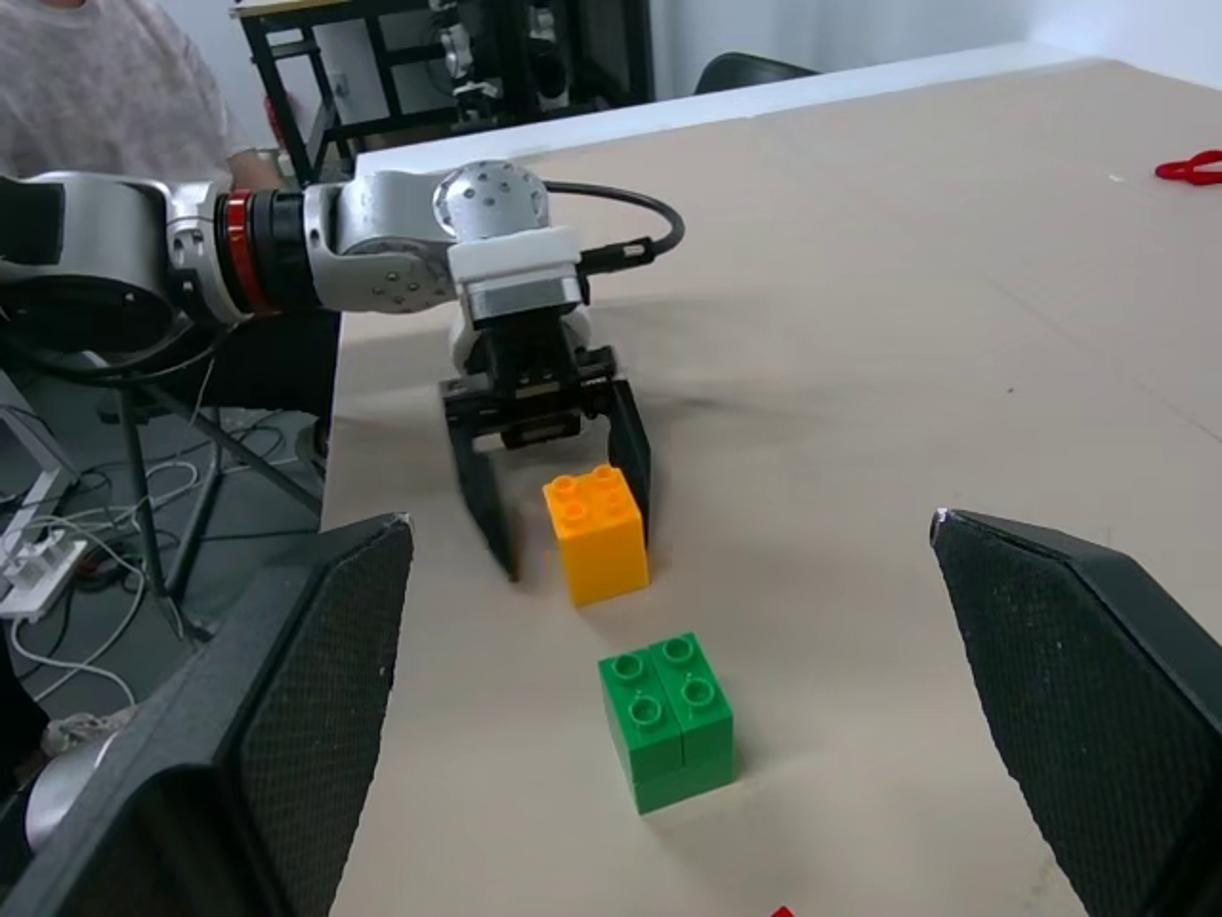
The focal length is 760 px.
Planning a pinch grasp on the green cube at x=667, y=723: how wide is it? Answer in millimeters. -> about 32 millimetres
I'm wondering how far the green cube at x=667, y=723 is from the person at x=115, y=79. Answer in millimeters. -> about 1105 millimetres
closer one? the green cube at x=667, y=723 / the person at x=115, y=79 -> the green cube
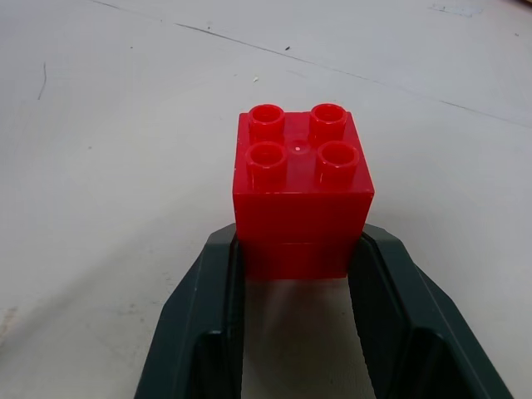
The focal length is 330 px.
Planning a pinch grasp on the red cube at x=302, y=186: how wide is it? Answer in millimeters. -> about 31 millimetres
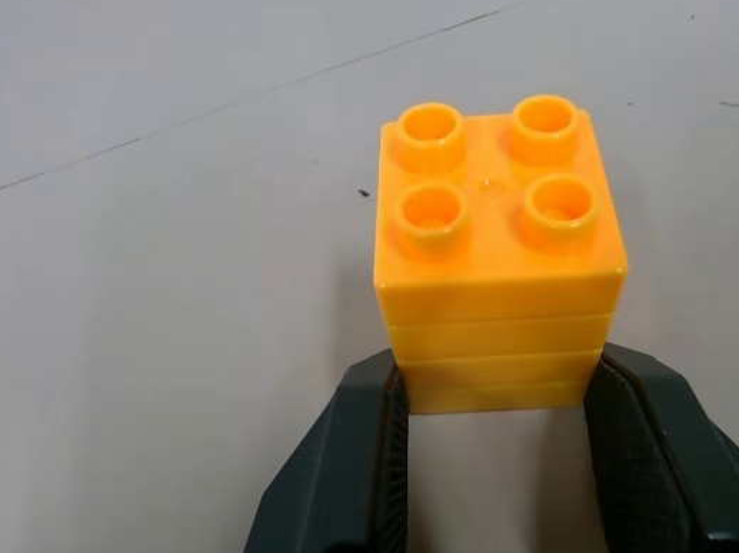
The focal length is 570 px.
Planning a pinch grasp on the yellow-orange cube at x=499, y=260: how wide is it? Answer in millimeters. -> about 33 millimetres
